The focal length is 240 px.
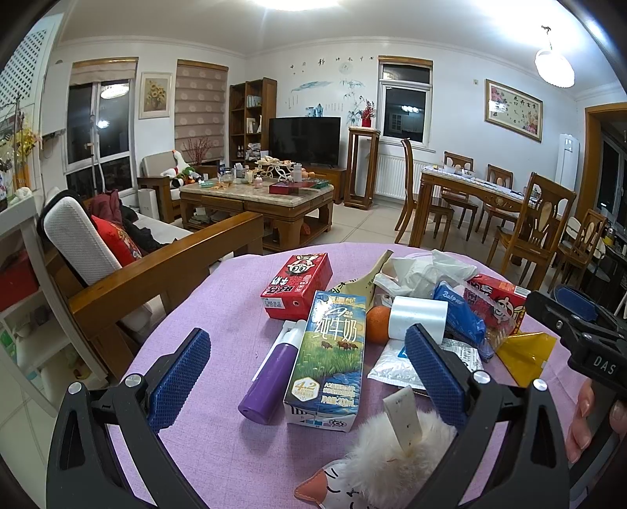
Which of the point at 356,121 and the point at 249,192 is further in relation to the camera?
the point at 356,121

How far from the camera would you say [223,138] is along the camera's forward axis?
4005 millimetres

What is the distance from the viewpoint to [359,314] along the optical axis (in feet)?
0.751

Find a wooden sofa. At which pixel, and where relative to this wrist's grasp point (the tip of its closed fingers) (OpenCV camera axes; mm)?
(164, 269), offset (-441, -18, 525)

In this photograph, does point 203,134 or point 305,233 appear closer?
point 305,233

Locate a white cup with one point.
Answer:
[418,317]

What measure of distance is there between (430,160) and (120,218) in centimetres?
392.4

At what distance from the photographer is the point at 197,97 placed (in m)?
3.141

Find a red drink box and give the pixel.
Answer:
(297, 283)

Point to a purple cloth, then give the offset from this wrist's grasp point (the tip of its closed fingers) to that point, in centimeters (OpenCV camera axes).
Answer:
[220, 450], offset (-7.1, 11.4, 1.3)

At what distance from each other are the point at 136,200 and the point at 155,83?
186.7 cm

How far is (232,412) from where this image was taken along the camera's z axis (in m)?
0.178

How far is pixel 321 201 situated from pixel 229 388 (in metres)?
2.176

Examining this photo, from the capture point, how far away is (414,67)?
2.688 metres

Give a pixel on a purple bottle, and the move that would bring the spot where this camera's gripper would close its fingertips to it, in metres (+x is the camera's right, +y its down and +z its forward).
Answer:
(270, 382), offset (-0.032, 0.066, 0.059)

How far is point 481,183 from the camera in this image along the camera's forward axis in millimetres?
1730

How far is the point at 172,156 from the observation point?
303.5 centimetres

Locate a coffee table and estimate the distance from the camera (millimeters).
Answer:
(258, 195), 1998 millimeters

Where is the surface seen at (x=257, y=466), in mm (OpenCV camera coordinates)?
(-39, 154, 136)

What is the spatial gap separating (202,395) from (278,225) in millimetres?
1838

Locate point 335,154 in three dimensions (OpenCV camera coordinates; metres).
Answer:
(0.403, -1.689, 3.491)

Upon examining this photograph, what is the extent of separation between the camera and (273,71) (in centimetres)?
355.2

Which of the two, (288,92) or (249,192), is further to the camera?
(288,92)
